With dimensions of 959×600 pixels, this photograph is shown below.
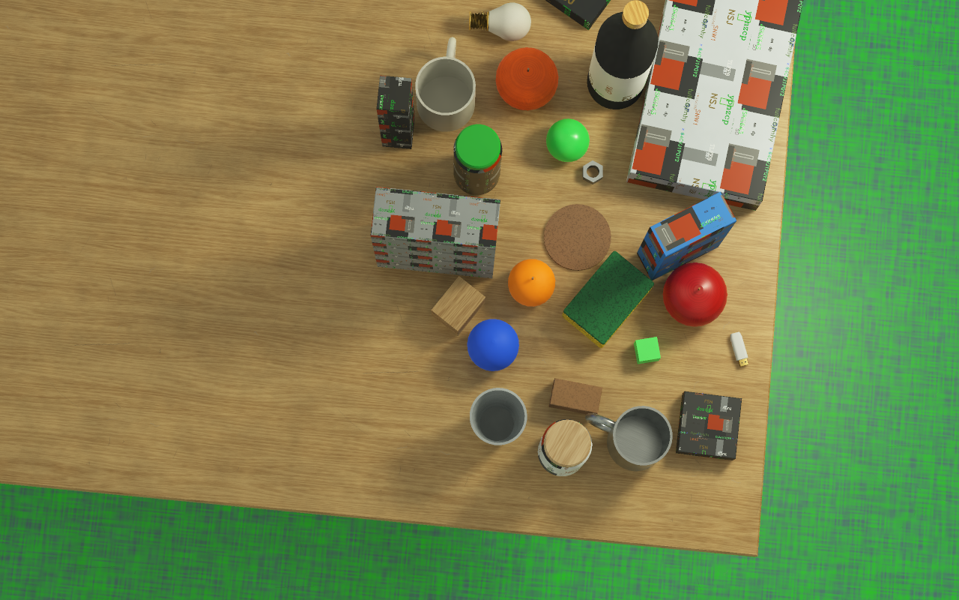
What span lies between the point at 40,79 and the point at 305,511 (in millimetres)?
672

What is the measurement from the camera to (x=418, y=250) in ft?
7.91

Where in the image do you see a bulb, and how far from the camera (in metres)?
[503,22], 2.558 metres

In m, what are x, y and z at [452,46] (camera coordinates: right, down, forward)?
(-0.034, -0.327, 2.523)

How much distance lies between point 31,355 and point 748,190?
3.116 feet

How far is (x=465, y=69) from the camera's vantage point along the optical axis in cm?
251.6

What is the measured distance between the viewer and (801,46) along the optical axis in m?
3.50

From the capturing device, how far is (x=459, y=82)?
2589 millimetres

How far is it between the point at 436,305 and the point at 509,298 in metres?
0.11

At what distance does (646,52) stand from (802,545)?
125.9cm

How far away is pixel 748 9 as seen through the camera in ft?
8.38

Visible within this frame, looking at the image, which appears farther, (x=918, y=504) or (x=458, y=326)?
(x=918, y=504)

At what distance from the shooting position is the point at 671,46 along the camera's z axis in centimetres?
254.4

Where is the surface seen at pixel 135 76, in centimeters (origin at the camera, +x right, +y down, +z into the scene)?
(-45.5, -29.5, 258.9)

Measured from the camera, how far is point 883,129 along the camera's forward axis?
3.48 metres

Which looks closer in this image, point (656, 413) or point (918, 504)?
point (656, 413)

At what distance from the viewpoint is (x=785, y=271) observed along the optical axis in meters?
3.43
